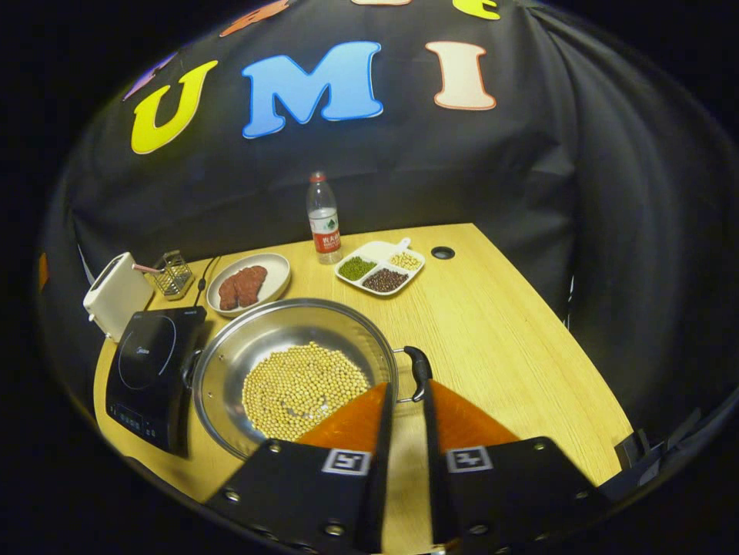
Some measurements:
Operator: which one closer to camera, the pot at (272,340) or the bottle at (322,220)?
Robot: the pot
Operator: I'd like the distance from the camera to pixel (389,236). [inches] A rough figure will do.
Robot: roughly 25 in
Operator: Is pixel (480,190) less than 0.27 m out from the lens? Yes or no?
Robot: no
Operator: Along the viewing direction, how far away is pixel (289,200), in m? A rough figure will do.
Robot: roughly 0.59 m
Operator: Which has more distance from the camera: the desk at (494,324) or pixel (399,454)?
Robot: the desk at (494,324)
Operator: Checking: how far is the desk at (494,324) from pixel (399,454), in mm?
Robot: roughly 265 mm
